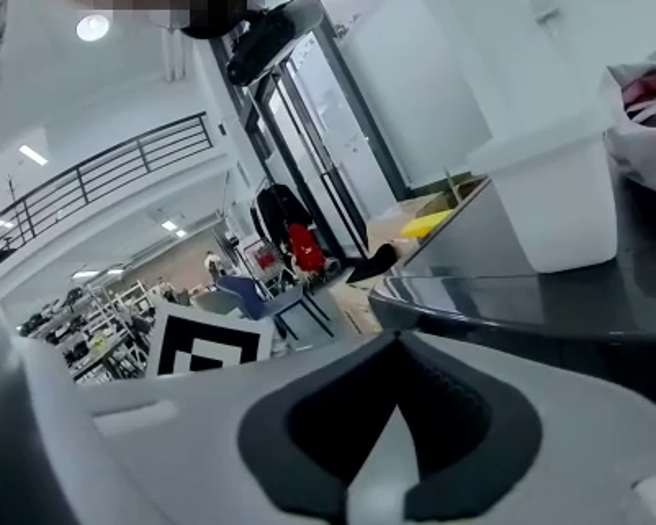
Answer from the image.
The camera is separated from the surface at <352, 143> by 6.1 ft.
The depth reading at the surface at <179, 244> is 18.5 ft.
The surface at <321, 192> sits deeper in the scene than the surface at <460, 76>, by 6.2 ft.
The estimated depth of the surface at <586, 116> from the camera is 0.2 ft.
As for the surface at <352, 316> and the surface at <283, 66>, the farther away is the surface at <283, 66>.
